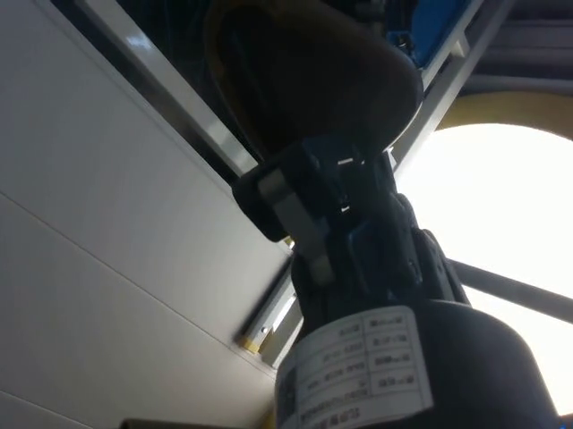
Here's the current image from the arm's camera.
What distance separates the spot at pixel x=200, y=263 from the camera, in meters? 1.73m
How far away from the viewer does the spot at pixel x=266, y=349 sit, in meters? 2.03m
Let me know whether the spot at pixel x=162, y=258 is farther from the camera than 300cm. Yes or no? No
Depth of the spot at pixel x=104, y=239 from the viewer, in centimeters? 148cm
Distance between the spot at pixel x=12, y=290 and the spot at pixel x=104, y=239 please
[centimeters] 25cm
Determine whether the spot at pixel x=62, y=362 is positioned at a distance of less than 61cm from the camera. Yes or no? No
